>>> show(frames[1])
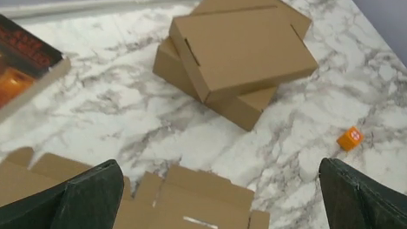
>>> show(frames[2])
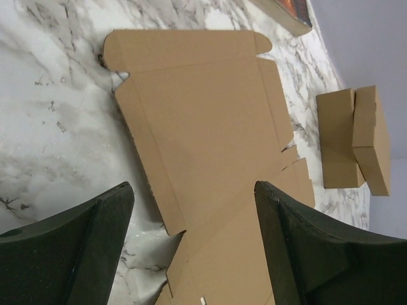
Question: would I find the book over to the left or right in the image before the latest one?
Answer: left

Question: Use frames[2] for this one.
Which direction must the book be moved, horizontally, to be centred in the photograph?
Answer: left

